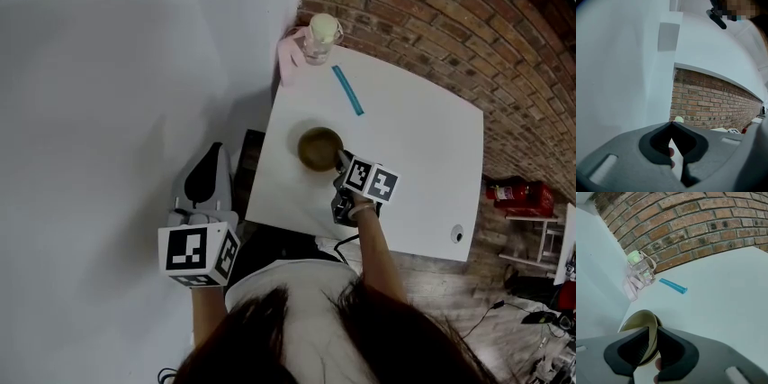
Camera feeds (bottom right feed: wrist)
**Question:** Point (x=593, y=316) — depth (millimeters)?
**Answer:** It's about 135 millimeters away.

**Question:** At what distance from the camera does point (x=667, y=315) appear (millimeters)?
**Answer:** Close to 195 millimeters.

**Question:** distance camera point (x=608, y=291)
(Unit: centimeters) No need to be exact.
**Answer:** I'd say 22 centimeters.

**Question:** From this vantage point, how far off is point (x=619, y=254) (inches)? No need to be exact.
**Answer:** Depth: 12 inches.

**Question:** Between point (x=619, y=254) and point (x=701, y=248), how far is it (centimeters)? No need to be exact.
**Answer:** They're about 45 centimeters apart.

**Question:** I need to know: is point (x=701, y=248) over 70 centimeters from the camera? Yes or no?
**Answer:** No.

